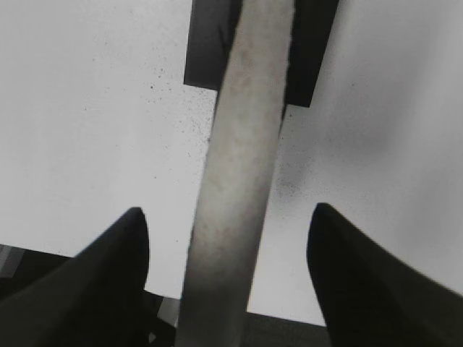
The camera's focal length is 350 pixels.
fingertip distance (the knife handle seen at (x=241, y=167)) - 0.047 m
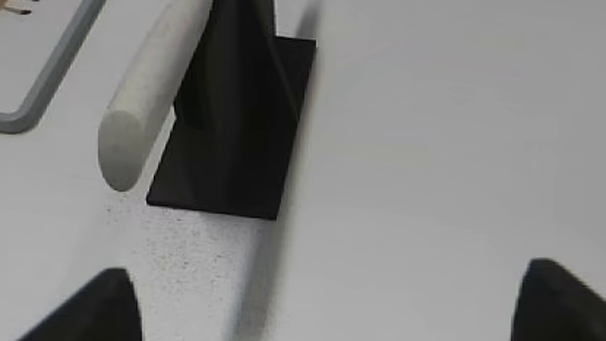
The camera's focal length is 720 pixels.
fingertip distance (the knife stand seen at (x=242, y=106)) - 0.306 m
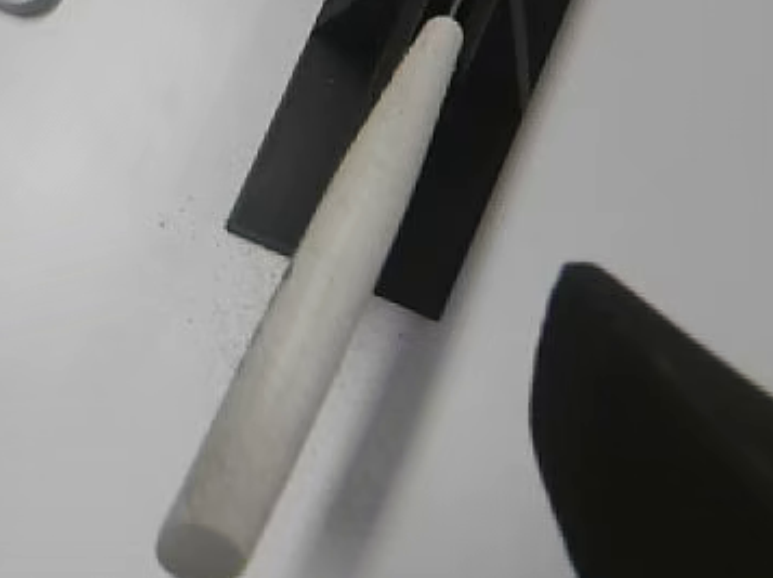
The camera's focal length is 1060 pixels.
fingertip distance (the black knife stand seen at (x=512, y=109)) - 0.248 m
